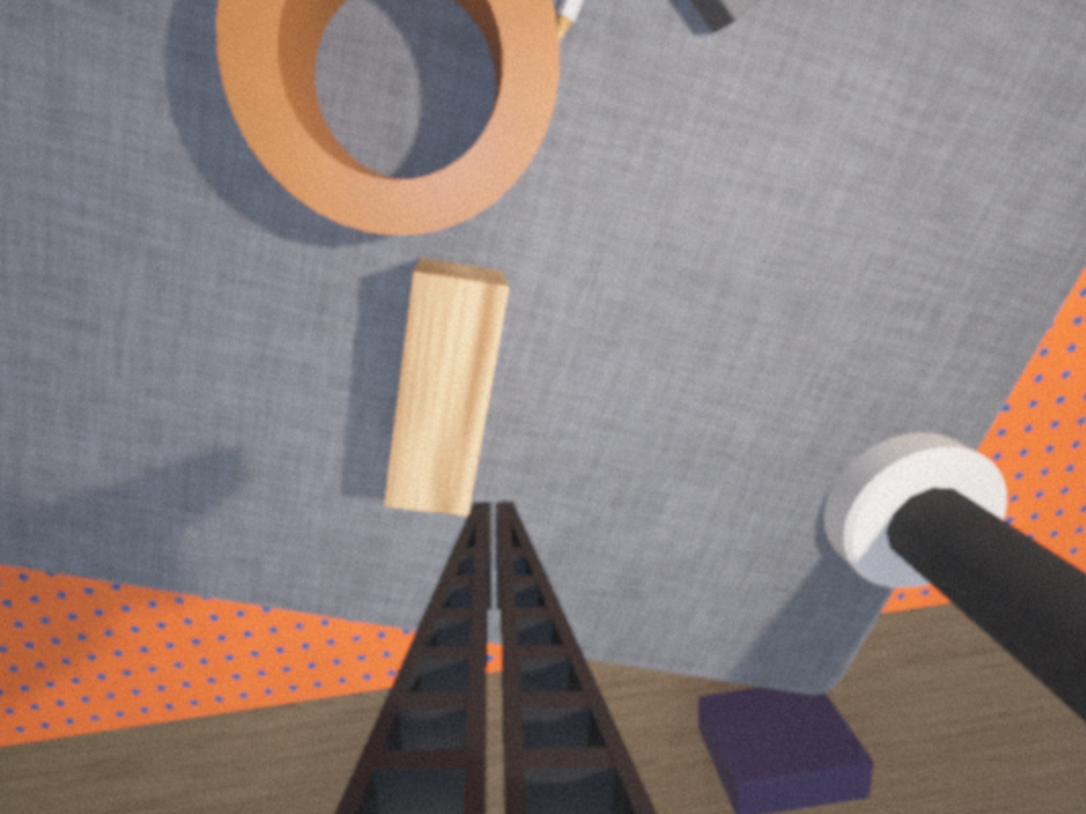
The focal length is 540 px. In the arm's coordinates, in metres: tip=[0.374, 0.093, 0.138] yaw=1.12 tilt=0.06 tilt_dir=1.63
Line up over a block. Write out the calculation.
Block: pixel (443, 384)
Spot straight below the gripper: (480, 373)
Offset right in the image ≈ -0.016 m
Offset up in the image ≈ -0.004 m
Image right, in the arm's axes = (cos(yaw), sin(yaw)) = (cos(1.12), sin(1.12)) = (0.436, 0.900)
Image up, in the arm's axes = (-sin(yaw), cos(yaw)) = (-0.900, 0.436)
Move = offset right × image right + offset up × image up = -0.016 × (0.436, 0.900) + (-0.004) × (-0.900, 0.436) = (-0.003, -0.016) m
Target = tip + move = (0.374, 0.093) + (-0.003, -0.016) = (0.371, 0.077) m
Distance to move = √((-0.003)² + (-0.016)²) = 0.016 m
Lined up before the move (within 0.02 m)? 0.016 < 0.02, so yes
